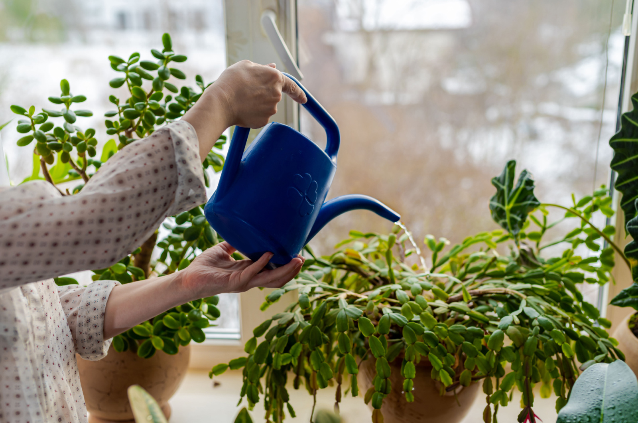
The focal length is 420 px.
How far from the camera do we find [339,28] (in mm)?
1021

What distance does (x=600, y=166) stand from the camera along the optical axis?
3.44 feet

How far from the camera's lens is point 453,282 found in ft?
2.89

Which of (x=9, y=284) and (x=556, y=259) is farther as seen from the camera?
(x=556, y=259)

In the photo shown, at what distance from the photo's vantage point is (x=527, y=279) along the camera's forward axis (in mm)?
858

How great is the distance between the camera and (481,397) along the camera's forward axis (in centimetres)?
103

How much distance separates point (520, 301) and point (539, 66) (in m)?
0.59

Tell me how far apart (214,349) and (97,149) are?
622mm

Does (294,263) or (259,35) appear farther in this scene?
(259,35)

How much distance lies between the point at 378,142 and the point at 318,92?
7.7 inches

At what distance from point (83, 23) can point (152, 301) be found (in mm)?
788

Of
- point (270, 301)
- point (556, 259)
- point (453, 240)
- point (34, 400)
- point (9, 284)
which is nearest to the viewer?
point (9, 284)

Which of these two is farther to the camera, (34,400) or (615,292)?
(615,292)

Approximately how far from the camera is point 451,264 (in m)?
0.99

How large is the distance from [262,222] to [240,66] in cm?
18

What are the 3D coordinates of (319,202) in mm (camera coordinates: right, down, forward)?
(0, -11, 535)

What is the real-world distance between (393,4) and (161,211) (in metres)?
0.83

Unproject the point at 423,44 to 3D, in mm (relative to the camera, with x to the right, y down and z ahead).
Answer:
(254, -406, 1023)

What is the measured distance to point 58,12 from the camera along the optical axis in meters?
1.02

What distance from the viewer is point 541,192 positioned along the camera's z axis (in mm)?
1091

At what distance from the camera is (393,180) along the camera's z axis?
1.10 metres

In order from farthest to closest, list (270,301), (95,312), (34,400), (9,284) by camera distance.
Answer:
1. (270,301)
2. (95,312)
3. (34,400)
4. (9,284)

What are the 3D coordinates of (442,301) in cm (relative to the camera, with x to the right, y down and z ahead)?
(24, 17, 82)
